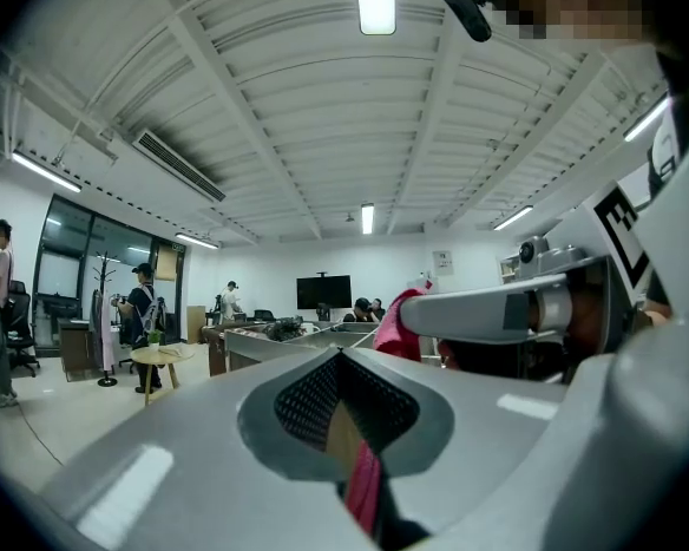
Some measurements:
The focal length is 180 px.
What's the range from the camera to point x=306, y=411 in m?
0.075 m.
Which is farther away in this picture, point x=467, y=397 or point x=335, y=353?
Point x=335, y=353.
Checking: how far is point x=430, y=371 from point x=335, y=353 in m?
0.051 m.
Find the distance between point x=430, y=371 and the camera. I need it in m.
0.073 m.
